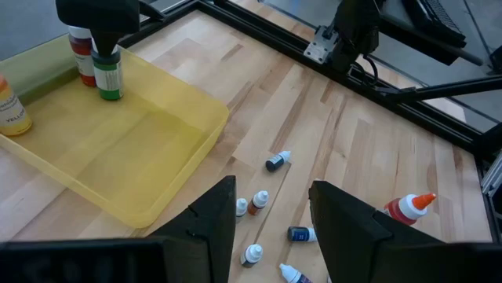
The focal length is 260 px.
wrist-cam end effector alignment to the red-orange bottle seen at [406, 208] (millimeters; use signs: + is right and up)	172, -119
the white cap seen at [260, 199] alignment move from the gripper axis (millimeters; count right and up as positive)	-1, -115
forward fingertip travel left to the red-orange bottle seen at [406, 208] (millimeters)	160
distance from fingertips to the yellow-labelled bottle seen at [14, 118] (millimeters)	350
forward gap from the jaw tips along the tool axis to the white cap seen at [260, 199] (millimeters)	174
